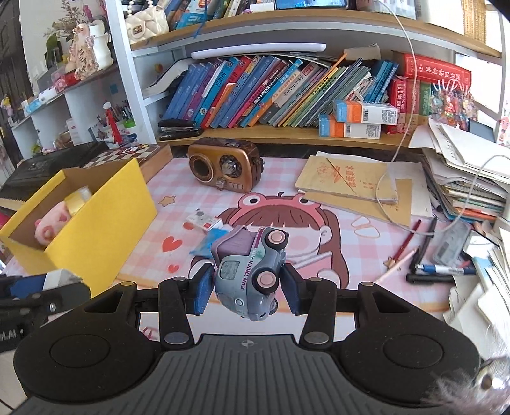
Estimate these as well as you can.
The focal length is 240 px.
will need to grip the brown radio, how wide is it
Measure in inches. Approx. 3.6 inches.
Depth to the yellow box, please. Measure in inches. Approx. 11.0 inches.
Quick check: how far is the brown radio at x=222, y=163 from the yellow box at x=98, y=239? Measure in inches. Approx. 9.5 inches.
